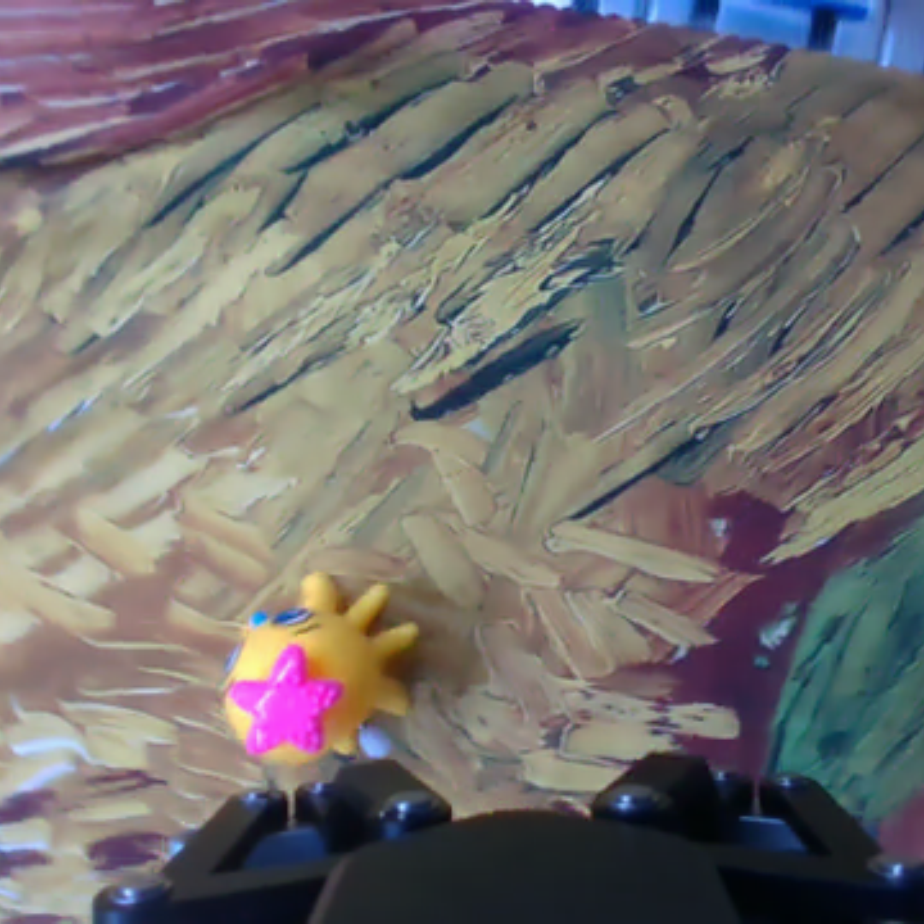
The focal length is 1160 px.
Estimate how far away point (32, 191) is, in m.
0.394
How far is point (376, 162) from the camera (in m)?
0.391
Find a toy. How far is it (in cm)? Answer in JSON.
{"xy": [309, 681], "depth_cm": 33.4}
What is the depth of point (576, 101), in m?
0.390
